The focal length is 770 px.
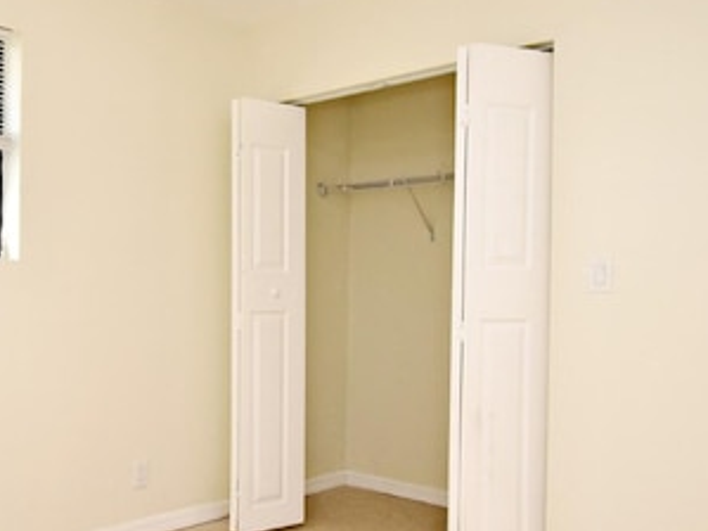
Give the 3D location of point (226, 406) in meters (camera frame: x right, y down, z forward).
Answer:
(-0.66, 0.72, 3.86)

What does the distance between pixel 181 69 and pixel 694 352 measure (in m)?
2.50

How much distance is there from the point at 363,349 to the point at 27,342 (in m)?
2.19

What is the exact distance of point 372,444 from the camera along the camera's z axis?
4.59m

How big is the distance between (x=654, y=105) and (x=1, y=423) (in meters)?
2.67

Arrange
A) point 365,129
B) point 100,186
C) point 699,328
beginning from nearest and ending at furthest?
point 699,328 < point 100,186 < point 365,129

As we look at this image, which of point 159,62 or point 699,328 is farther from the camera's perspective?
point 159,62

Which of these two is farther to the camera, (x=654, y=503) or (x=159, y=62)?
(x=159, y=62)

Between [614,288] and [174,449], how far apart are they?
2.06 meters

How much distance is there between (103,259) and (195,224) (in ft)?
1.89

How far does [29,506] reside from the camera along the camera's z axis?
2948 mm

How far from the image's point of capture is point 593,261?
294cm

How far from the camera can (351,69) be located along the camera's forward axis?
12.0 ft

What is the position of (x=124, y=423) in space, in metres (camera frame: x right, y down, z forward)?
(-1.05, 0.72, 3.36)

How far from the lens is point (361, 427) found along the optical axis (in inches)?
183

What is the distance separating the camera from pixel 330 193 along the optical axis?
4.61m

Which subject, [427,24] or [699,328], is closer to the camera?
[699,328]

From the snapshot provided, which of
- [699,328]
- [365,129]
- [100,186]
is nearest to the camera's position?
[699,328]

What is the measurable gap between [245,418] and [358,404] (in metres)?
1.22

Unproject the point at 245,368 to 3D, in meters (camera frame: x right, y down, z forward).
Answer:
(-0.52, 0.49, 3.57)

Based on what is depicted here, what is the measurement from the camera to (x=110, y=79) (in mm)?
3359

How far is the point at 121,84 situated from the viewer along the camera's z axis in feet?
11.2

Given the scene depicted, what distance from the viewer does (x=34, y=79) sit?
305 centimetres
